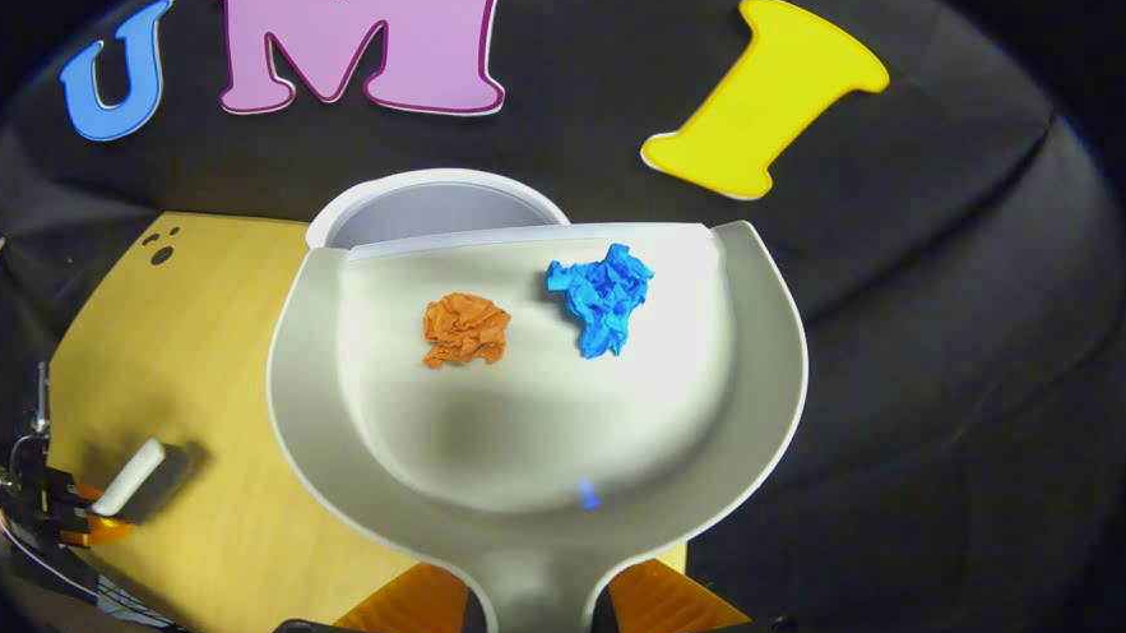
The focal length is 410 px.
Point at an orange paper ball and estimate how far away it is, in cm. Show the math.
Position in the image: (466, 329)
Edge pixels: (424, 330), (505, 330)
Apparent size = 505 - 424 = 81 px
Real size ≈ 3.7 cm
Distance = focal length * real size / apparent size = 410 * 3.7 / 81 = 18.7 cm
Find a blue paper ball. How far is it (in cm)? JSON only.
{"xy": [599, 297], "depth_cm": 16.9}
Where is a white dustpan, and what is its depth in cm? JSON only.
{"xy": [533, 440], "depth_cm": 16.3}
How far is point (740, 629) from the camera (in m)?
0.064
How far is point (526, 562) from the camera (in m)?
0.115
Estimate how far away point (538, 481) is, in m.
0.155
